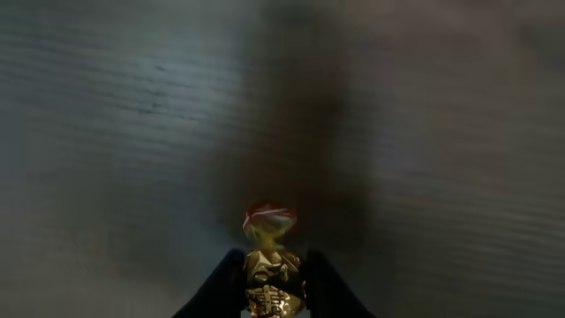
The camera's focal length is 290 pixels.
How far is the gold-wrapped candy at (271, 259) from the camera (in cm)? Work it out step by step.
Real size: about 1.6 cm
Edge pixels: (246, 260), (298, 258)
Size in the image = sqrt((298 - 246)^2 + (260 - 258)^2) = 52 px
Depth = focal length * real size / size in the image = 290 * 1.6 / 52 = 8.9 cm
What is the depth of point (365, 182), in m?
0.105
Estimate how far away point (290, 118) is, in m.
0.100
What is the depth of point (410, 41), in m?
0.094
